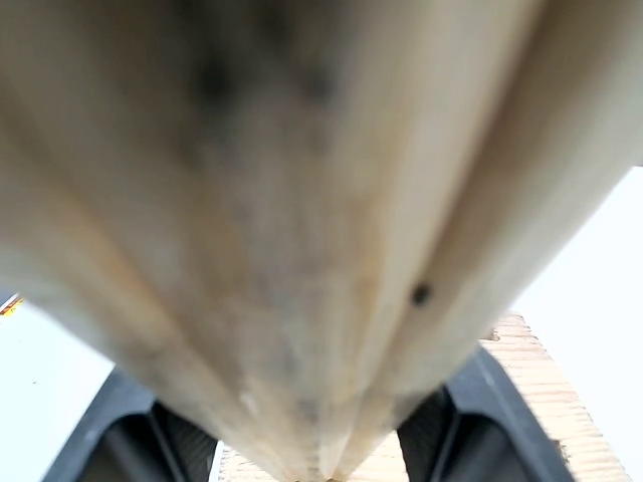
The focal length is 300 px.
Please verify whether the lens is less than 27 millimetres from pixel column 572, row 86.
No
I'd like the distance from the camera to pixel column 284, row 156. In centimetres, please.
Approx. 4.5 centimetres
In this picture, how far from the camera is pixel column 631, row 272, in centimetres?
Approx. 31.7 centimetres
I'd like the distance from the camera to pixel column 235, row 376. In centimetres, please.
Approx. 6.0 centimetres
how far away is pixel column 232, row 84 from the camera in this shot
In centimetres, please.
Approx. 3.9 centimetres
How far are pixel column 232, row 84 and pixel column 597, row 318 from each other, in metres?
Approx. 0.357 metres
